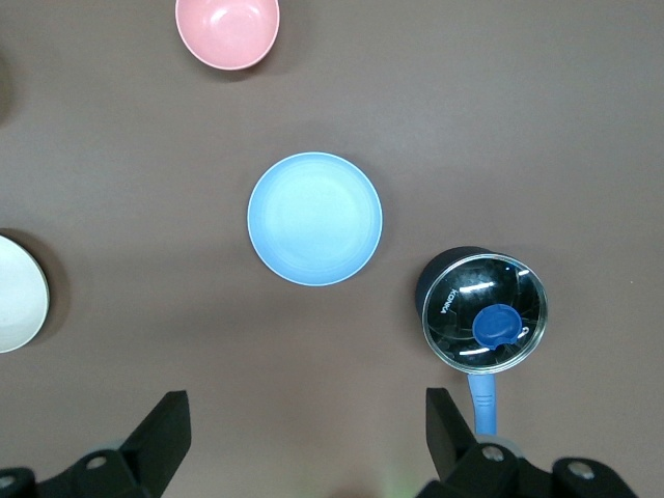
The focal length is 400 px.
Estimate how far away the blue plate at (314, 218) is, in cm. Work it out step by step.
True size ≈ 20.2 cm
Edge pixels: (247, 219), (382, 219)
Size in the image = 382 - 247 = 135 px
Distance = focal length * true size / size in the image = 400 * 20.2 / 135 = 59.9 cm
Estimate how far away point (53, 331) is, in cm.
65.9
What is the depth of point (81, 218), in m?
0.623
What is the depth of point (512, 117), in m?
0.582
